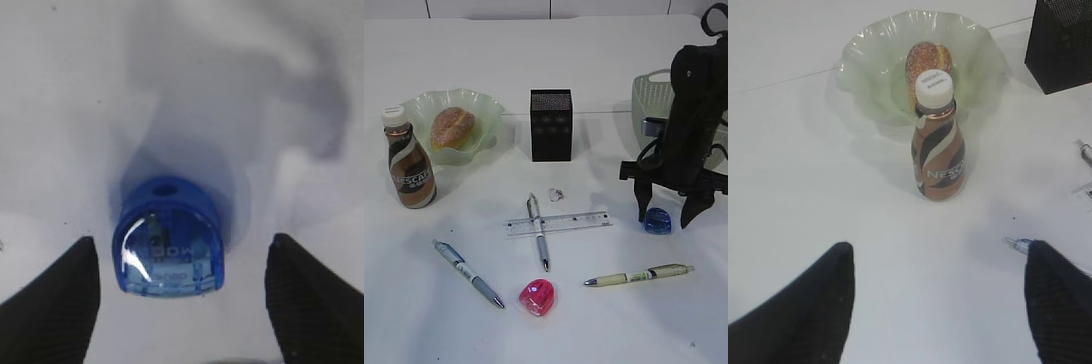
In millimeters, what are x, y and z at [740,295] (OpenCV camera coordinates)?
(-174, 117, 405)

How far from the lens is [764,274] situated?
0.41 m

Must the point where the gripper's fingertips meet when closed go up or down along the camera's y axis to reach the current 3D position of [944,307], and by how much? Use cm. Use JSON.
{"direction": "down", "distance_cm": 9.7}

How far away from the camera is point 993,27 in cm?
59.3

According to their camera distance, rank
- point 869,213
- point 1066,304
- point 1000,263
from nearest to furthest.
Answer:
point 1066,304
point 1000,263
point 869,213

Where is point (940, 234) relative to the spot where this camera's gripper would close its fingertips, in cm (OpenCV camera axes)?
(2.5, 3.0, 29.5)

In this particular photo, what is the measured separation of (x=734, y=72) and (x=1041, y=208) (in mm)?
492

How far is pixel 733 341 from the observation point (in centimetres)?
7.1

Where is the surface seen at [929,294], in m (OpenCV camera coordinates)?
(0.020, 0.114, 0.384)

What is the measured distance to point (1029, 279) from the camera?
0.11 metres

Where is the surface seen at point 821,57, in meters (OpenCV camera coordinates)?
(-0.138, -0.196, 0.590)

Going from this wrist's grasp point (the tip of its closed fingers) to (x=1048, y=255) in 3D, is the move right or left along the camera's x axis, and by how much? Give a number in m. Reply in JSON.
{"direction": "right", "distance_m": 0.029}

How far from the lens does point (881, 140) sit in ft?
1.62

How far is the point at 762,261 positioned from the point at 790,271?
3.5 centimetres

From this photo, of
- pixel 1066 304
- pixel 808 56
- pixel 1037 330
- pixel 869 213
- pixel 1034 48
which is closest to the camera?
pixel 1066 304

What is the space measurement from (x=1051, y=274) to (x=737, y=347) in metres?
0.07

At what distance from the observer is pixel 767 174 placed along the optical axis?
483mm

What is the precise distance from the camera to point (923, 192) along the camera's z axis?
0.43 metres

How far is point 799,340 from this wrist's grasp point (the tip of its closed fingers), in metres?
0.05

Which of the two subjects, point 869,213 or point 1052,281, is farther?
point 869,213

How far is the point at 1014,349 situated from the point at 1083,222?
0.16 meters

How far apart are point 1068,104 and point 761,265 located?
0.43 metres

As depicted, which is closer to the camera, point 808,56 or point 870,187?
point 870,187

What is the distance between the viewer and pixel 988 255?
39.8cm

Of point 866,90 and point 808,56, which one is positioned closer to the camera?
point 866,90

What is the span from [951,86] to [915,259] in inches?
7.56

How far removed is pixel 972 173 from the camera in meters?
0.45
